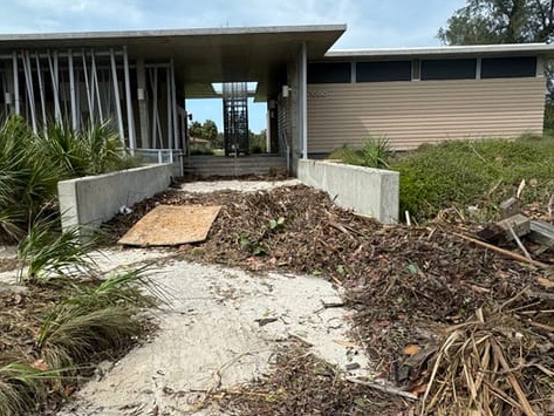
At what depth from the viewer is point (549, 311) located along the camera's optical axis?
9.36 feet

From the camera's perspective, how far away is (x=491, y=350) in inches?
90.7

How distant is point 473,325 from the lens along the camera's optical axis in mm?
2534

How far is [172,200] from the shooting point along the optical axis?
7741 millimetres

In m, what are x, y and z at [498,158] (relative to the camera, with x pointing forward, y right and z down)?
(9.14, 4.50, -1.00)

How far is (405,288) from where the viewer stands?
3240 mm

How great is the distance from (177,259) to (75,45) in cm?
863

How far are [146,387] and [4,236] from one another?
3.61 meters

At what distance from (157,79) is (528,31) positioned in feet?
60.9

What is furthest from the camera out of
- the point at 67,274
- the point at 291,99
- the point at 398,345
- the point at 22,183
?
the point at 291,99

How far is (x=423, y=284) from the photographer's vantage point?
10.6 ft

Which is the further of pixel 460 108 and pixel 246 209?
pixel 460 108

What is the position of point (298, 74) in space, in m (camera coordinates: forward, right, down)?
(11.65, 0.51, -3.62)

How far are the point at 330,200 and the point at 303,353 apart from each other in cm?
428

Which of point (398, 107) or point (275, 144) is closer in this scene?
point (398, 107)

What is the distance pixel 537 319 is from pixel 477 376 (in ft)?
3.12

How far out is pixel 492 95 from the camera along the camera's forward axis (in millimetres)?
13488

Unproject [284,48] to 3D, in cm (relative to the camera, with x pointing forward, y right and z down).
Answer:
(1142, 13, -424)

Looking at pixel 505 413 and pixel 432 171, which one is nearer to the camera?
pixel 505 413

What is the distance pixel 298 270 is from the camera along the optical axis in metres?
4.23

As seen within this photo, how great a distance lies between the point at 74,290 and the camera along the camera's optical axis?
295 centimetres

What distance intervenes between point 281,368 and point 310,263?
1922mm

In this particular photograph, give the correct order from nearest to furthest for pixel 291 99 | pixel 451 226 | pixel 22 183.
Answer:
pixel 451 226
pixel 22 183
pixel 291 99
